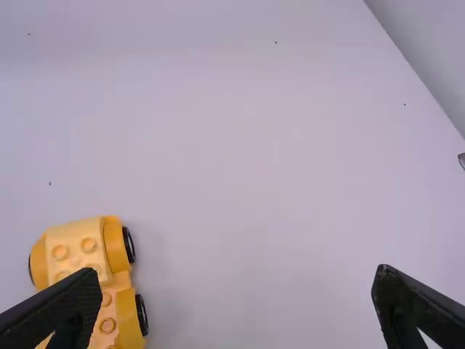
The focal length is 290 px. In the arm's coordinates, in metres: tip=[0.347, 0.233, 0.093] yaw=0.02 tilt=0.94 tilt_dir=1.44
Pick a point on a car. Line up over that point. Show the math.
Car: at (78, 248)
Where the gripper would land: (201, 304)
Gap right in the picture: about -0.078 m
Gap up in the picture: about 0.029 m
Picture right, in the arm's axes = (cos(yaw), sin(yaw)) = (cos(0.02), sin(0.02)) = (1.000, 0.020)
Picture up, in the arm's axes = (-sin(yaw), cos(yaw)) = (-0.020, 1.000)
Move = gap right * picture right + gap up * picture up = -0.078 * (1.000, 0.020) + 0.029 * (-0.020, 1.000) = (-0.079, 0.027) m
Goal = tip + move = (0.347, 0.233) + (-0.079, 0.027) = (0.268, 0.260) m
Distance to move = sqrt((-0.079)^2 + 0.027^2) = 0.083 m
Lined up to begin with (within 0.02 m)? 0.083 >= 0.02, so no
